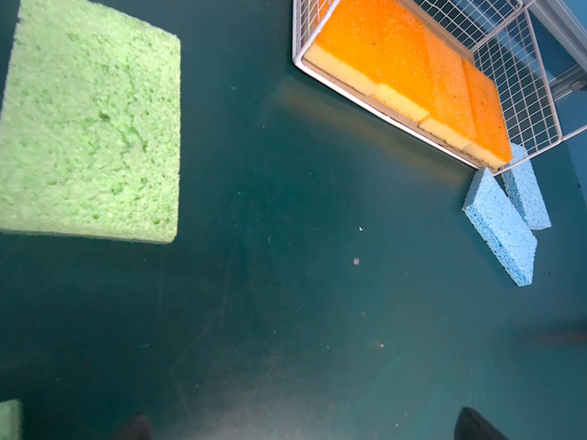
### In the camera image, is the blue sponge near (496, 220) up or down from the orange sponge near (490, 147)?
Down.

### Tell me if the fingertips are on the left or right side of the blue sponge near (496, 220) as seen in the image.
Left.

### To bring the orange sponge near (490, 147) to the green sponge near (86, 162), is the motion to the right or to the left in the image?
Left.

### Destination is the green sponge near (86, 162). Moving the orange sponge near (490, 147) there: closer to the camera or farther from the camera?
Closer.

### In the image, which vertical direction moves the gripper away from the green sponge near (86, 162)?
Down.

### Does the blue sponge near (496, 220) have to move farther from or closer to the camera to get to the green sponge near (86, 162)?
Closer.

